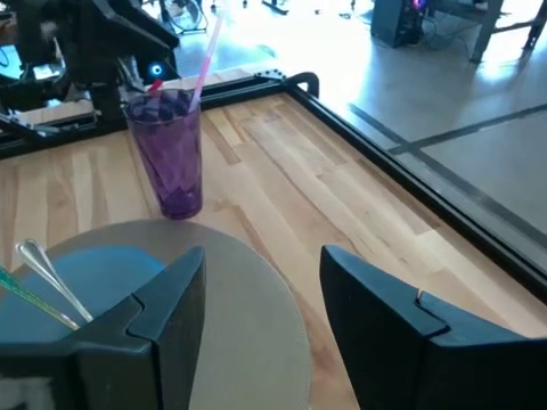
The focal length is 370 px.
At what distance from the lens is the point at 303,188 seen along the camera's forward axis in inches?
21.89

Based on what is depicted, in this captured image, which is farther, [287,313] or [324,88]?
[324,88]

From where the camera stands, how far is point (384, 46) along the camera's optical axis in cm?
336.5

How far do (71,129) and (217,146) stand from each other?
27.6 cm

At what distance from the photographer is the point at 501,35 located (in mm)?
3451

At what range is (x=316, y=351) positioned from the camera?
1.201ft

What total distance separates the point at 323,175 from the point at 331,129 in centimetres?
14.2

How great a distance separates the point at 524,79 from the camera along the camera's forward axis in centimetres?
280.7

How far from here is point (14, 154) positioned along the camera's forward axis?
0.62 m

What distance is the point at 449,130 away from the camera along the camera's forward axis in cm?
229.4

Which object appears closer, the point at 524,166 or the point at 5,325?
the point at 5,325

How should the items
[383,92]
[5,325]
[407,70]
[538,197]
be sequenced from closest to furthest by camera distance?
1. [5,325]
2. [538,197]
3. [383,92]
4. [407,70]

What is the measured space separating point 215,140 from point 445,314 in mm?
619

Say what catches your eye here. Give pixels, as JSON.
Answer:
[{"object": "clear purple cup", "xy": [168, 154]}]

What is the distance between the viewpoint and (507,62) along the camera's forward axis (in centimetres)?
304.3

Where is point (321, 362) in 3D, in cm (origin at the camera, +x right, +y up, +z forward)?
(4.5, -14.9, 35.7)

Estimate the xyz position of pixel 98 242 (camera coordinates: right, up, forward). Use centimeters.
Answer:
(-23.1, -4.9, 46.9)

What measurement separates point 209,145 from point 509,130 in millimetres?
2233
